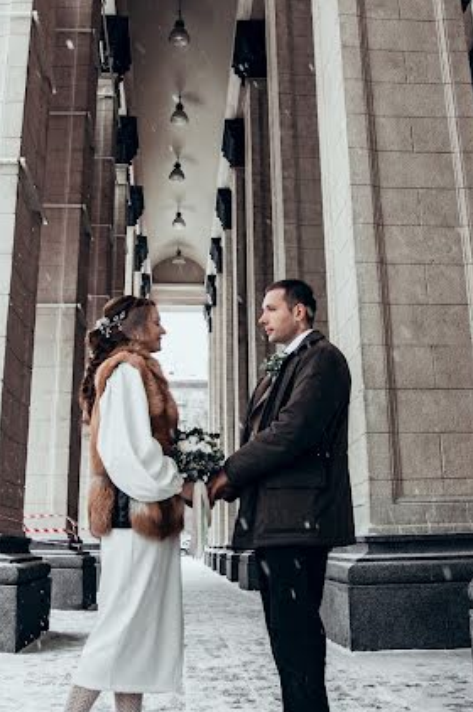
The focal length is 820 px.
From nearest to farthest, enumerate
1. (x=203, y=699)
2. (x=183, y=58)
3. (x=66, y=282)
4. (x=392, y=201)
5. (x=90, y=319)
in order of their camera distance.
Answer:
(x=203, y=699) < (x=392, y=201) < (x=66, y=282) < (x=90, y=319) < (x=183, y=58)

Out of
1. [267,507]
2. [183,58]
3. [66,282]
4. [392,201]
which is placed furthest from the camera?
[183,58]

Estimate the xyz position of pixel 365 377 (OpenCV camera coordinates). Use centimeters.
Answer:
(104, 17, 664)

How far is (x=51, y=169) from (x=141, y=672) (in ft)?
34.1

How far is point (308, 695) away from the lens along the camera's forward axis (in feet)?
9.65

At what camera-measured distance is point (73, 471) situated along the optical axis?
11.7m

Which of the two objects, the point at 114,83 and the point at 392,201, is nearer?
the point at 392,201

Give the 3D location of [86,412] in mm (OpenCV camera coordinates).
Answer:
(-584, 220, 3218)

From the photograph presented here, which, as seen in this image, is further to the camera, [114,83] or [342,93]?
[114,83]

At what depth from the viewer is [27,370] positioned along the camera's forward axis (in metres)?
8.02

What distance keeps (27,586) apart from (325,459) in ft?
14.2

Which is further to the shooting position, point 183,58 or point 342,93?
point 183,58

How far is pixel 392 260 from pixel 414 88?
167 centimetres

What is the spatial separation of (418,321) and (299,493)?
4.12 metres

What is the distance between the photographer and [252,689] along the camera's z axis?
195 inches

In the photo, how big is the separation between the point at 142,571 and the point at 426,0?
6.47 metres

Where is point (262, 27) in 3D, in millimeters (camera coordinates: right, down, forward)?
(565, -7041, 17163)

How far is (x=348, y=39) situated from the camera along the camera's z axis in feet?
23.9

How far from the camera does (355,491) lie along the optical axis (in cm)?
697

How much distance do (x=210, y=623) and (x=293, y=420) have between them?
250 inches

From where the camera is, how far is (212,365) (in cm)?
3246

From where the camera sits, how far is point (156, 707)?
439 centimetres

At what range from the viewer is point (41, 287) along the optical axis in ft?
39.4
